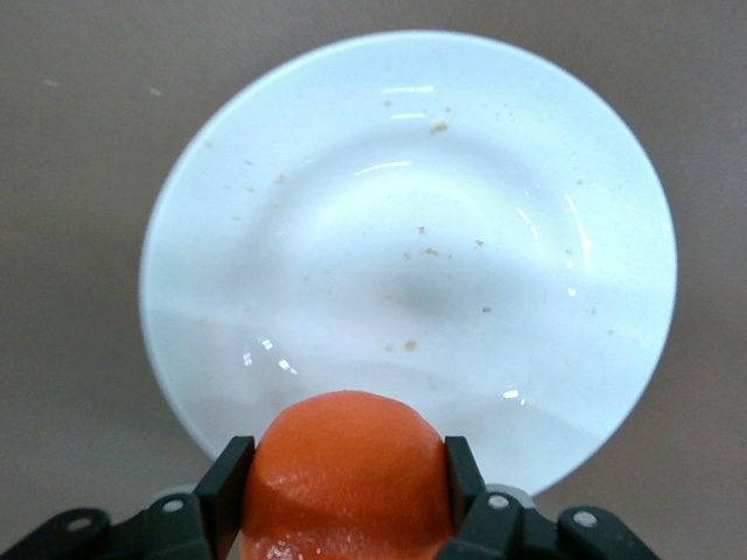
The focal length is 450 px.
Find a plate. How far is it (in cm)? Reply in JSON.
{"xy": [407, 223], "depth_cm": 19.7}
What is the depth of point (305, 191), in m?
0.19
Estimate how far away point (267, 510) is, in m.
0.13
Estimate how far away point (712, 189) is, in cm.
21.6
